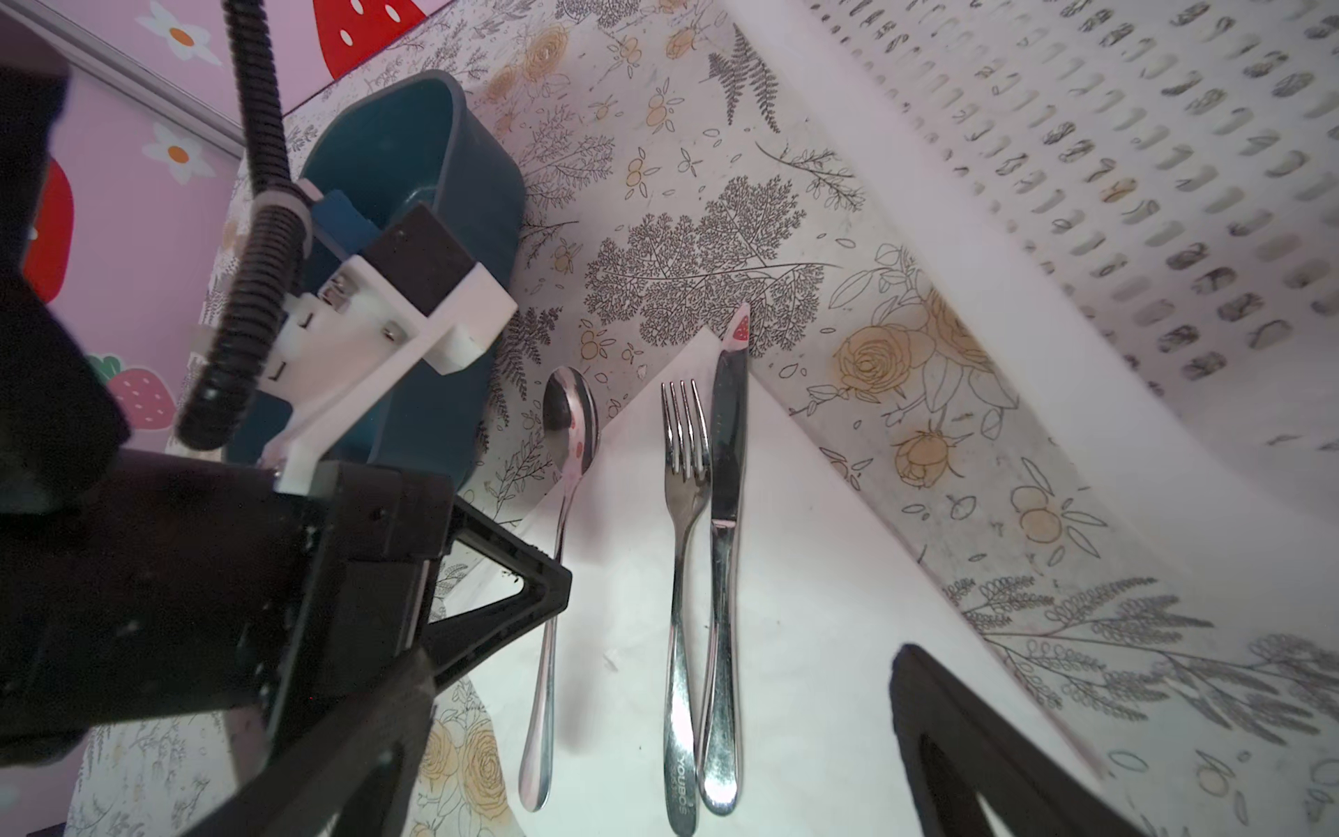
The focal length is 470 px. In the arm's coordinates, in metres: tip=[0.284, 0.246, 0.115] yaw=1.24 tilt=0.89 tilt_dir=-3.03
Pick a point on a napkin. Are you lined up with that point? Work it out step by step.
Napkin: pixel (839, 597)
Where the gripper would land if it went straight down: (782, 624)
Error right in the picture ≈ 0.022 m
Error up in the picture ≈ 0.009 m
Picture right, in the arm's axes = (cos(yaw), sin(yaw)) = (cos(1.24), sin(1.24)) = (0.325, 0.946)
Picture up, in the arm's axes = (-sin(yaw), cos(yaw)) = (-0.946, 0.325)
Move = error right · picture right + error up · picture up = 0.022 · (0.325, 0.946) + 0.009 · (-0.946, 0.325) = (-0.001, 0.024) m
New position = tip + move = (0.284, 0.246) + (-0.001, 0.024) = (0.283, 0.270) m
Distance to move = √((-0.001)² + 0.024²) = 0.024 m
Lined up (within 0.02 m)? 0.024 ≥ 0.02, so no
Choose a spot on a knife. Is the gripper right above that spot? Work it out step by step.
Knife: pixel (718, 757)
Where the gripper would land if it went straight down: (782, 624)
Error right in the picture ≈ -0.028 m
Error up in the picture ≈ -0.045 m
Picture right, in the arm's axes = (cos(yaw), sin(yaw)) = (cos(1.24), sin(1.24)) = (0.325, 0.946)
Picture up, in the arm's axes = (-sin(yaw), cos(yaw)) = (-0.946, 0.325)
Move = error right · picture right + error up · picture up = -0.028 · (0.325, 0.946) + (-0.045) · (-0.946, 0.325) = (0.033, -0.041) m
New position = tip + move = (0.284, 0.246) + (0.033, -0.041) = (0.317, 0.205) m
Distance to move = √(0.033² + (-0.041)²) = 0.053 m
Lined up (within 0.02 m)? 0.053 ≥ 0.02, so no
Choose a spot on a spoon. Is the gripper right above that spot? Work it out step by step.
Spoon: pixel (569, 405)
Where the gripper would land if it went straight down: (782, 624)
Error right in the picture ≈ -0.098 m
Error up in the picture ≈ 0.093 m
Picture right, in the arm's axes = (cos(yaw), sin(yaw)) = (cos(1.24), sin(1.24)) = (0.325, 0.946)
Picture up, in the arm's axes = (-sin(yaw), cos(yaw)) = (-0.946, 0.325)
Move = error right · picture right + error up · picture up = -0.098 · (0.325, 0.946) + 0.093 · (-0.946, 0.325) = (-0.120, -0.062) m
New position = tip + move = (0.284, 0.246) + (-0.120, -0.062) = (0.164, 0.184) m
Distance to move = √((-0.120)² + (-0.062)²) = 0.135 m
Lined up (within 0.02 m)? 0.135 ≥ 0.02, so no
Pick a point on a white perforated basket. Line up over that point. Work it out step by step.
White perforated basket: pixel (1095, 152)
Where the gripper would land if it went straight down: (782, 624)
Error right in the picture ≈ 0.124 m
Error up in the picture ≈ 0.145 m
Picture right, in the arm's axes = (cos(yaw), sin(yaw)) = (cos(1.24), sin(1.24)) = (0.325, 0.946)
Picture up, in the arm's axes = (-sin(yaw), cos(yaw)) = (-0.946, 0.325)
Move = error right · picture right + error up · picture up = 0.124 · (0.325, 0.946) + 0.145 · (-0.946, 0.325) = (-0.097, 0.164) m
New position = tip + move = (0.284, 0.246) + (-0.097, 0.164) = (0.187, 0.410) m
Distance to move = √((-0.097)² + 0.164²) = 0.191 m
Already lined up (within 0.02 m)? 0.191 ≥ 0.02, so no
